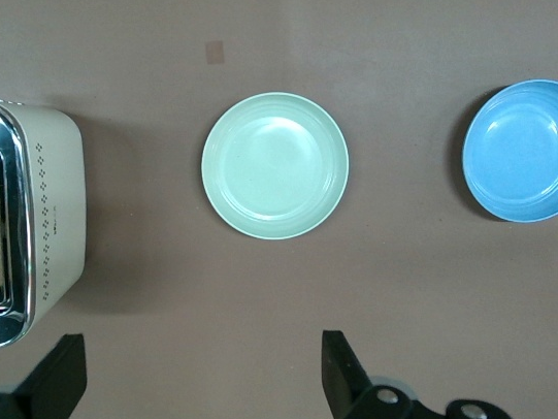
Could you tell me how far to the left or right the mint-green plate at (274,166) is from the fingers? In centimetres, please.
7.0 centimetres right.

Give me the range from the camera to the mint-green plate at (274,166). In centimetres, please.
55.3 centimetres.

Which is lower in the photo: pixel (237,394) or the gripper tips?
Pixel (237,394).

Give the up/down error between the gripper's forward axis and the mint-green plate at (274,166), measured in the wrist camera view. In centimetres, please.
6.0 centimetres up.

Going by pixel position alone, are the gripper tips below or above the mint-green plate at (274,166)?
Below.

